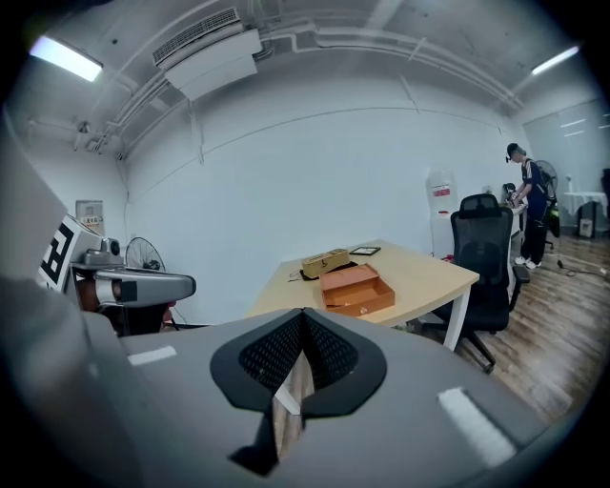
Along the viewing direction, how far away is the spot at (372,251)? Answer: The camera is 100.0 cm from the spot at (372,251).
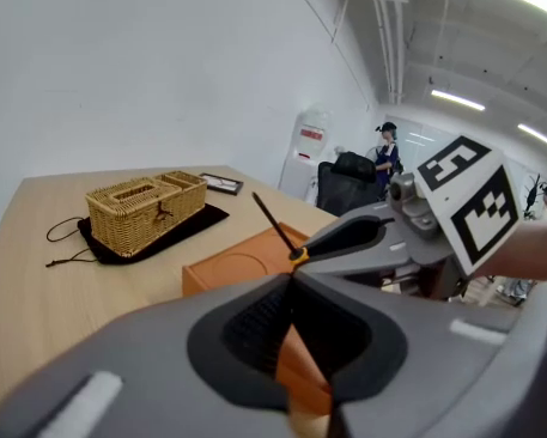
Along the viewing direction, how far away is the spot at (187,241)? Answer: The camera is 39.7 cm from the spot at (187,241).
